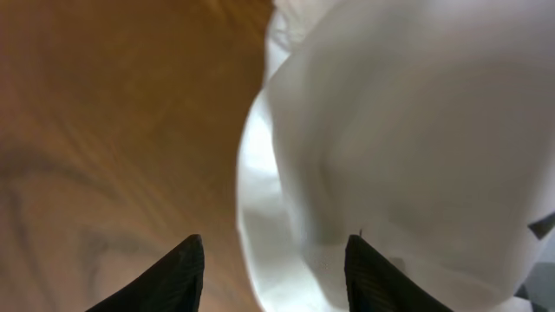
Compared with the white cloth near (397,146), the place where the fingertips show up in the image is lower.
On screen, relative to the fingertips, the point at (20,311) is lower.
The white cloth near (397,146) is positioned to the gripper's right.
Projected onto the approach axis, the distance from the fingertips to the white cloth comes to 170 millimeters.
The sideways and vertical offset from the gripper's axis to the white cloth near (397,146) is 113 millimeters to the right and 31 millimeters down.
